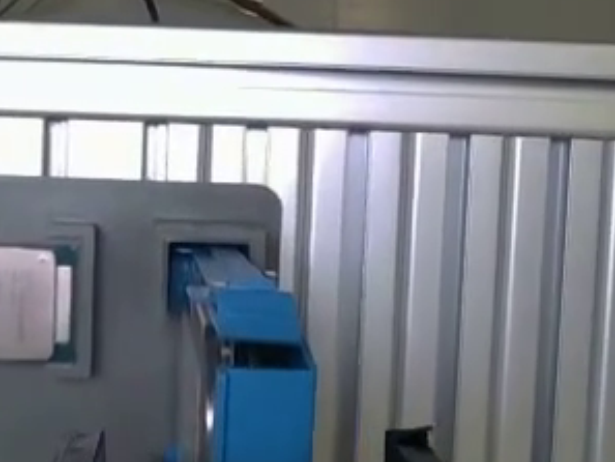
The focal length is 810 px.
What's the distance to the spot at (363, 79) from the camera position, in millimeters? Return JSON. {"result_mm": 327}
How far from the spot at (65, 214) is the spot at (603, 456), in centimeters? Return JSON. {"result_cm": 23.7}
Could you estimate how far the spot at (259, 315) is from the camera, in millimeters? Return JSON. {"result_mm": 182}
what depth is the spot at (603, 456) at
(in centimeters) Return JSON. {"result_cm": 35.0}
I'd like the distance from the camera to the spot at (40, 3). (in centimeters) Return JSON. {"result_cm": 103.8}
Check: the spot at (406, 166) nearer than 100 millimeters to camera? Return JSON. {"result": false}
